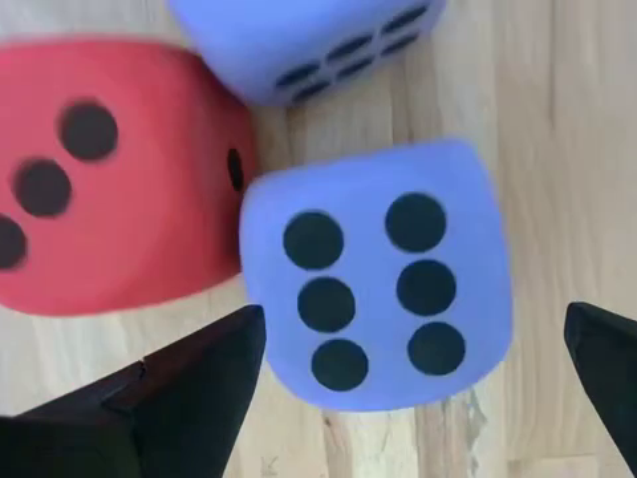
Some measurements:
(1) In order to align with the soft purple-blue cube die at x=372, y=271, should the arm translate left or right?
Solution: left
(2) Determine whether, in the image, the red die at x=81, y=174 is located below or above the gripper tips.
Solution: above
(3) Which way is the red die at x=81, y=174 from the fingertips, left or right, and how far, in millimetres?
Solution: 89 mm to the left
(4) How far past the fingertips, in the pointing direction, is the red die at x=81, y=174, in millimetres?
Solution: 17 mm
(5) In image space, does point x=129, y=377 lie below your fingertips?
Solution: yes
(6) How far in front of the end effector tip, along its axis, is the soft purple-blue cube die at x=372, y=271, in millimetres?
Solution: 17 mm
